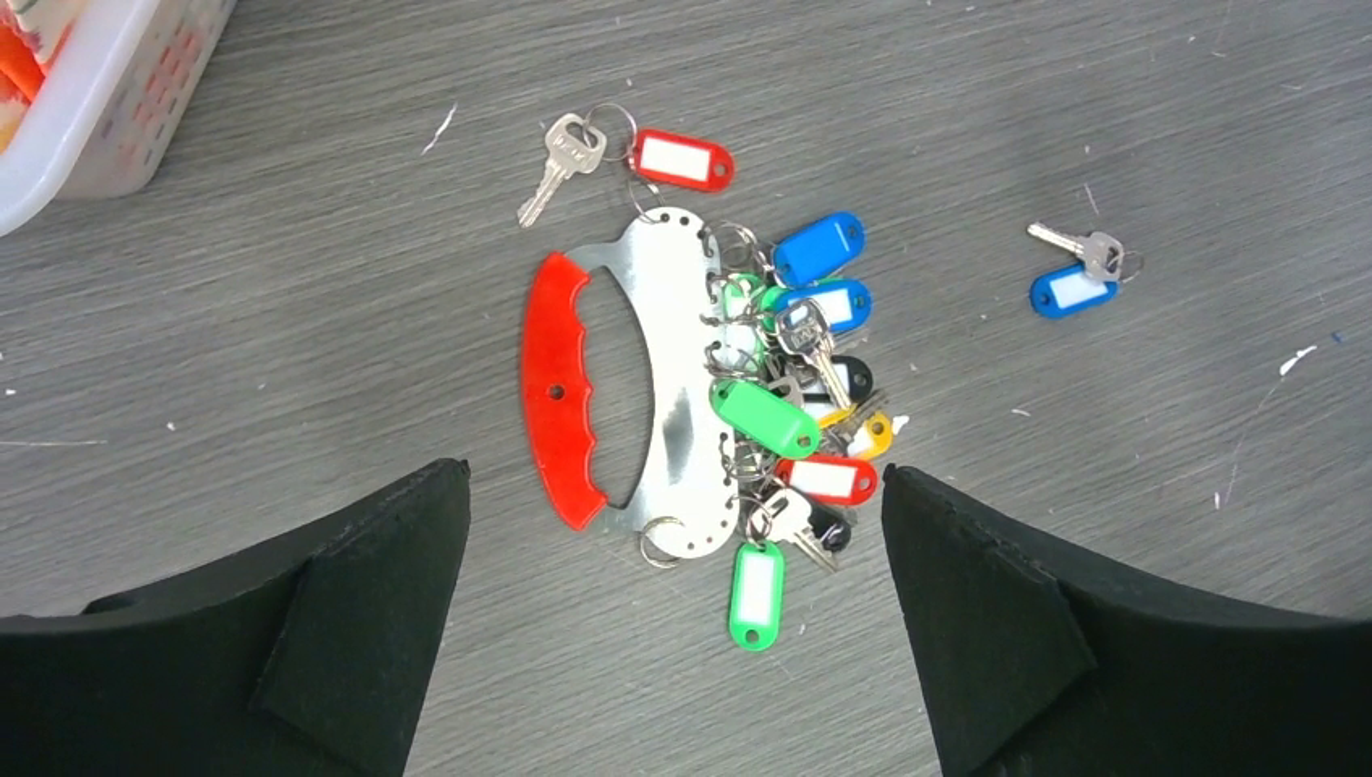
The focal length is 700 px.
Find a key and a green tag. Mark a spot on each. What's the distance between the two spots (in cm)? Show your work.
Key: at (573, 157), depth ≈ 29.9 cm
Green tag: at (759, 565), depth ≈ 30.7 cm
Offset in the image plane ≈ 19.4 cm
Depth offset = 30.7 - 29.9 = 0.8 cm
Distance = √(offset in the image plane² + depth offset²) = √(19.4² + 0.8²) = 19.4 cm
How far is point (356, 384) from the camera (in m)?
0.285
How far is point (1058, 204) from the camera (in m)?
0.344
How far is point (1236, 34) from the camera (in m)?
0.364
